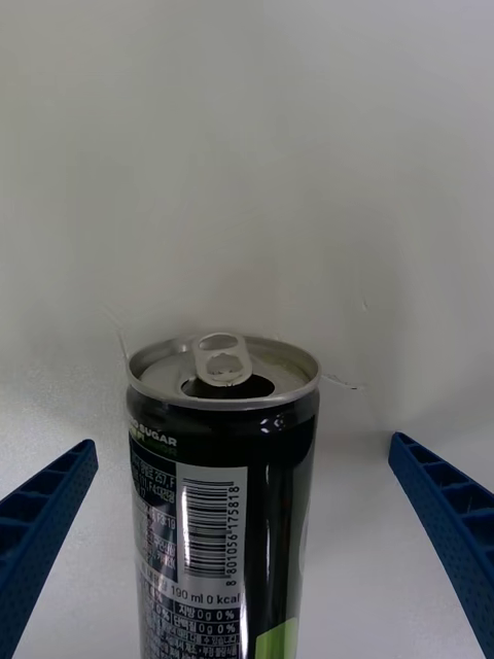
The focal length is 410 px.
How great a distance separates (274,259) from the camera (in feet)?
0.412

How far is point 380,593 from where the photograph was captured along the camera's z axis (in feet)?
0.510

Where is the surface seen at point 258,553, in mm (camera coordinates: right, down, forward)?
(4, 53, 96)

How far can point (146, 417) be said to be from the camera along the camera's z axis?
0.091 metres

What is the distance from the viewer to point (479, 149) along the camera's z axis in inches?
4.40

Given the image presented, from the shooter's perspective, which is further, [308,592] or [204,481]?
[308,592]

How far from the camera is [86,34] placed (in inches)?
4.50

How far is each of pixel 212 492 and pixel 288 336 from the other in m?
0.059

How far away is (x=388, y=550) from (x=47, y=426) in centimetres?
13.5

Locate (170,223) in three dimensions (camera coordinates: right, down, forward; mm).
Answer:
(-23, -34, 126)

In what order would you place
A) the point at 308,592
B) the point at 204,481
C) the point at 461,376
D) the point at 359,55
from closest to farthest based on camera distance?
1. the point at 204,481
2. the point at 359,55
3. the point at 461,376
4. the point at 308,592

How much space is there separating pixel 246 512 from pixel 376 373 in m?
0.065

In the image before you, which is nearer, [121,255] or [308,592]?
[121,255]

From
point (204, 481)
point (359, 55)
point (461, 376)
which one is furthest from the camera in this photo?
point (461, 376)

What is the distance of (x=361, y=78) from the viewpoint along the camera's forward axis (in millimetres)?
110

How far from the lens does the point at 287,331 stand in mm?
131

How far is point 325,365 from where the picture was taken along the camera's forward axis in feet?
0.436

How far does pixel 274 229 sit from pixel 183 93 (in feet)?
0.153

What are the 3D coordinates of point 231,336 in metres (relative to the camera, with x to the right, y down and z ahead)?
(-0.004, 0.001, 0.129)

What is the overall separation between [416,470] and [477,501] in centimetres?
1.7

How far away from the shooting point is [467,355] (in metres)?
0.127

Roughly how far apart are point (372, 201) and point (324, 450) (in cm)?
8.3

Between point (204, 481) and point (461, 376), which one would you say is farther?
point (461, 376)
